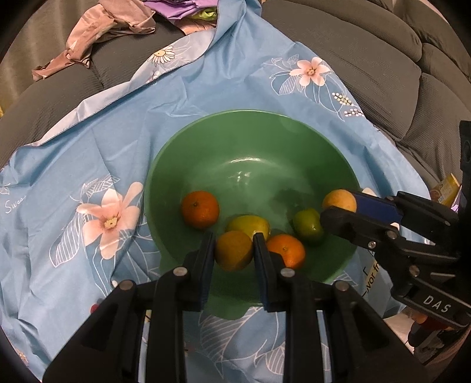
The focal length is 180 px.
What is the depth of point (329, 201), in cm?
10.9
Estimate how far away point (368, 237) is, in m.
0.078
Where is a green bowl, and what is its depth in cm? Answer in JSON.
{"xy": [264, 164], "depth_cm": 24.3}
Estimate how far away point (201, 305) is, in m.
0.065
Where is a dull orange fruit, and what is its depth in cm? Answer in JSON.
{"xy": [200, 206], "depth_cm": 18.0}
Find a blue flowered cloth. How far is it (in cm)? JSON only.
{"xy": [90, 162], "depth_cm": 23.9}
